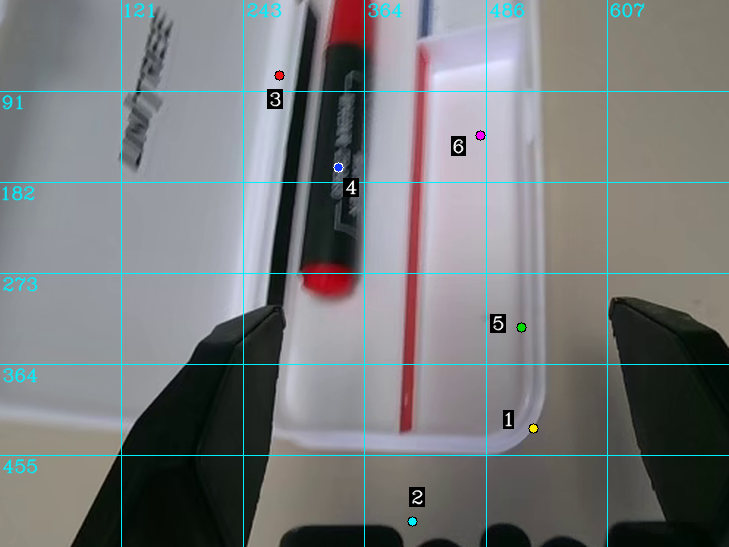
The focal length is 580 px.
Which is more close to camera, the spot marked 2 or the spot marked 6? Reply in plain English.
Should be the spot marked 2.
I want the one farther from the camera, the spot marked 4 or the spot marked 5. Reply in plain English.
My answer is the spot marked 4.
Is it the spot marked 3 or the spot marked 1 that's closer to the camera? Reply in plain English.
The closer one is the spot marked 1.
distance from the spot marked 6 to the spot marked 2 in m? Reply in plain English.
Roughly 0.122 m in a straight line.
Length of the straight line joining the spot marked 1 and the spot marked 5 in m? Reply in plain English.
Estimated: 0.029 m.
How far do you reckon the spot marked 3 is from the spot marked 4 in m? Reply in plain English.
About 0.049 m apart.
